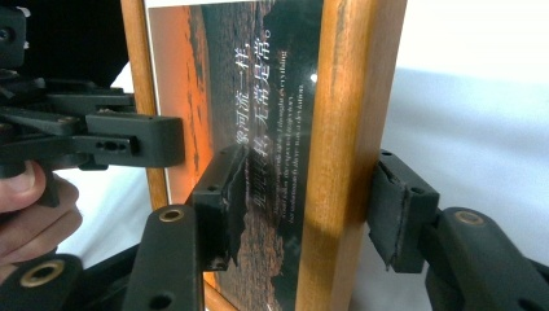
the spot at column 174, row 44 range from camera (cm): 11.1
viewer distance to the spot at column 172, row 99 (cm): 12.5
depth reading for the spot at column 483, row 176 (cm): 16.5
